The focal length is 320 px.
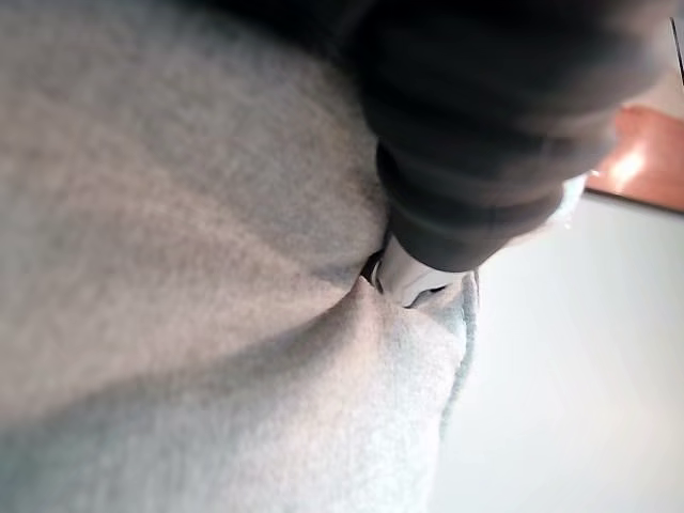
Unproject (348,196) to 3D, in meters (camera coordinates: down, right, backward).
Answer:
(-0.015, 0.000, -0.071)

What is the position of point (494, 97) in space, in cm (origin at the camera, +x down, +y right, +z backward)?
(-2.4, 2.0, -4.6)

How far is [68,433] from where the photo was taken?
49mm

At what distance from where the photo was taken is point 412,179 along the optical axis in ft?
0.202

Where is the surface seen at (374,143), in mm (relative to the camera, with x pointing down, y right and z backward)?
(-27, 5, -71)

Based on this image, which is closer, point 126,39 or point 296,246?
point 126,39

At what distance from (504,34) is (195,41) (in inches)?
1.81

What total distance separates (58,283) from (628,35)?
85 millimetres

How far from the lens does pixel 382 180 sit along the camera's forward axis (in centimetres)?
6.8

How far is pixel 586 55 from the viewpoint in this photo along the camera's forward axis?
0.130 ft

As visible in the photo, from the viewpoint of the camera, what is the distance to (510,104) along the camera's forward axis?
0.046 metres

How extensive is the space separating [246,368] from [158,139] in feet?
0.149

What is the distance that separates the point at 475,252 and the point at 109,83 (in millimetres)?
73

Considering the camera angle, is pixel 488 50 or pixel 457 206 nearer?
pixel 488 50

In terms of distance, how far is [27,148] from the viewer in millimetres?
47

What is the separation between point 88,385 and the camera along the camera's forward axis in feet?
0.170

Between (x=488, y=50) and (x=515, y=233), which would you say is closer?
(x=488, y=50)

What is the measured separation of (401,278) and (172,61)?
6.5cm

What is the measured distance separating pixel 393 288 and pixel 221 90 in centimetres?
6.2

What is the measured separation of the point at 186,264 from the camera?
0.183 ft

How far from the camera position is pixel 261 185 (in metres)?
0.062
